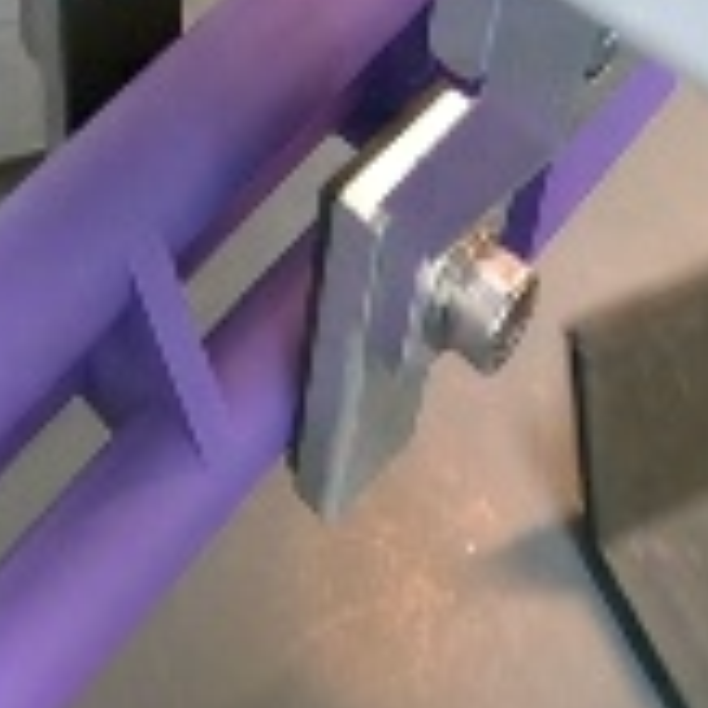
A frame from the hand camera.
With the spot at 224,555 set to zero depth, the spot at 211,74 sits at -4.8 inches.
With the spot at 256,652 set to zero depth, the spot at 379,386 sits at -4.5 inches.
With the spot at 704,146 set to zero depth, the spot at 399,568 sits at -3.8 inches.
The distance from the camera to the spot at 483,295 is 4.3 inches.
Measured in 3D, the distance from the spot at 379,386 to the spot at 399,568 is 5.4 inches.
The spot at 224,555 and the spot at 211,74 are 5.4 inches apart.
